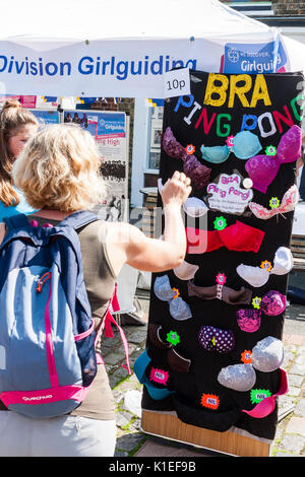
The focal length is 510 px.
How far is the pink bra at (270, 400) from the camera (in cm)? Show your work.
Opposite edges: (285, 372), (247, 415)
Actual span ~ 30.4 cm
Span in pixels = sqrt((285 - 247)**2 + (415 - 372)**2) = 57 px
Distance from the camera = focal length * actual span / span in pixels = 510 * 30.4 / 57 = 272.0 cm
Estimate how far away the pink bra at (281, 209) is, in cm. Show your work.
Opposite edges: (252, 213), (298, 195)
Actual span ~ 24.9 cm
Span in pixels = sqrt((298 - 252)**2 + (213 - 195)**2) = 49 px
Distance from the camera = focal length * actual span / span in pixels = 510 * 24.9 / 49 = 259.2 cm
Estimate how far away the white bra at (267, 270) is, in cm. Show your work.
Opposite edges: (239, 276), (291, 253)
Actual span ~ 29.5 cm
Span in pixels = sqrt((291 - 239)**2 + (276 - 253)**2) = 57 px
Distance from the camera = focal length * actual span / span in pixels = 510 * 29.5 / 57 = 263.9 cm
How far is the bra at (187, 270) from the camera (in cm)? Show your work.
Opposite edges: (174, 268), (193, 278)
Actual span ~ 11.7 cm
Span in pixels = sqrt((193 - 174)**2 + (278 - 268)**2) = 21 px
Distance from the camera = focal length * actual span / span in pixels = 510 * 11.7 / 21 = 284.1 cm
